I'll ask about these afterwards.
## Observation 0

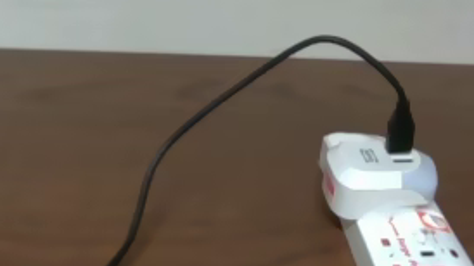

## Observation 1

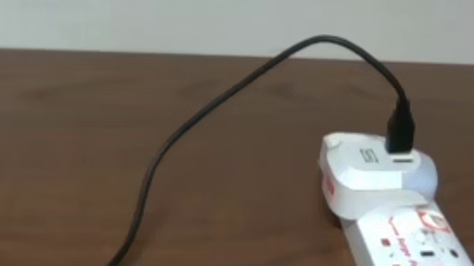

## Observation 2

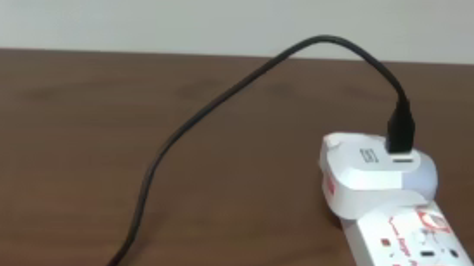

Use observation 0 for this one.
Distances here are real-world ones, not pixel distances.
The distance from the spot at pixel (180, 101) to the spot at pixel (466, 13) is 14 inches.
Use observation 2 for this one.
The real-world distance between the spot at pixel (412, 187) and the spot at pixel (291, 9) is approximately 13 inches.
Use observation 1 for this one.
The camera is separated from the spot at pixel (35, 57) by 24 inches.
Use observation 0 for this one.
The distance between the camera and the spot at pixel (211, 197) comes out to 16 inches.
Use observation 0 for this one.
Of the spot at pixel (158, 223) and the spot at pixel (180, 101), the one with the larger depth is the spot at pixel (180, 101).
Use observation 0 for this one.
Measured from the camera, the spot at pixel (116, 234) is 14 inches away.
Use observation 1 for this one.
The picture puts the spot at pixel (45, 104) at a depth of 20 inches.
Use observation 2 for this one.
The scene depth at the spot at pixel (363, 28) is 25 inches.
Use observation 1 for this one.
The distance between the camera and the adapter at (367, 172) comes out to 13 inches.
